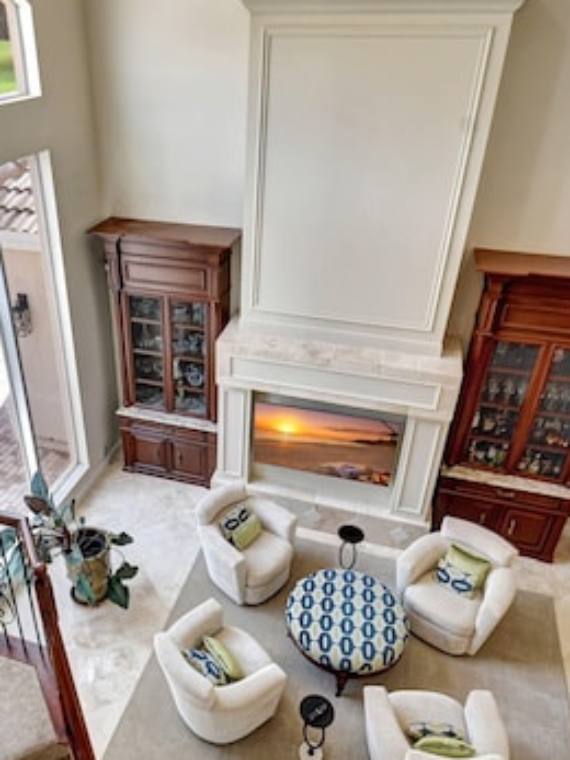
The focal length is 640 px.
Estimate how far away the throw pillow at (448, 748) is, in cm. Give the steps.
Opposite edges: (413, 745), (475, 751)
Real size ≈ 34.9 cm
Apparent size = √((475 - 413)² + (751 - 745)²) = 62 px
Depth = focal length × real size / apparent size = 640 × 34.9 / 62 = 360.3 cm
